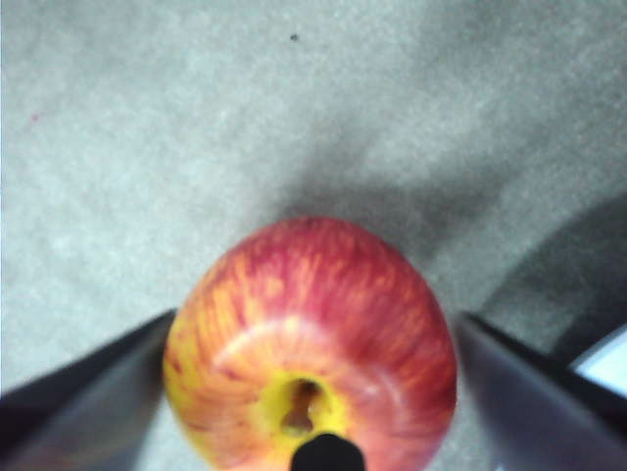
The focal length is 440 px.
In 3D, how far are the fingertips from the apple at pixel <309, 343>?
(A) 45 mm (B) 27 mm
A

